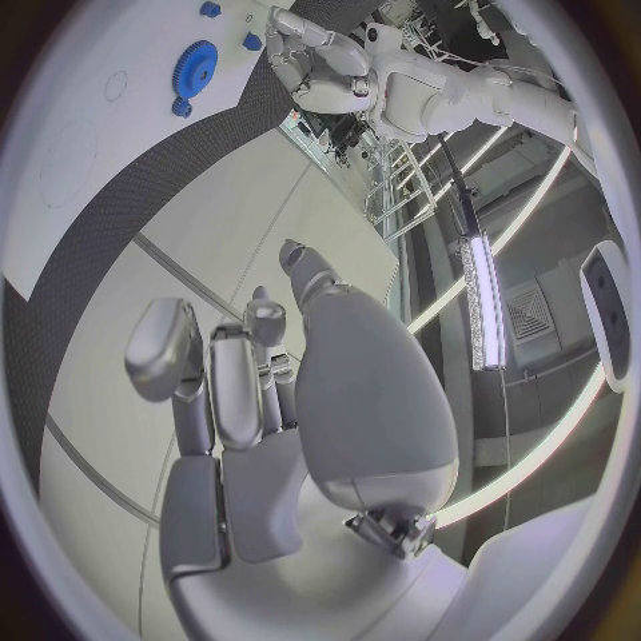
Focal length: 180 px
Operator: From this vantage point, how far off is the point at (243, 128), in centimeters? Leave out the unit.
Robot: 32.4
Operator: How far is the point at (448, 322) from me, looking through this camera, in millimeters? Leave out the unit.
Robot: 2170
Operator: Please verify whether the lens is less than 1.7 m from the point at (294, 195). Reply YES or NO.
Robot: YES
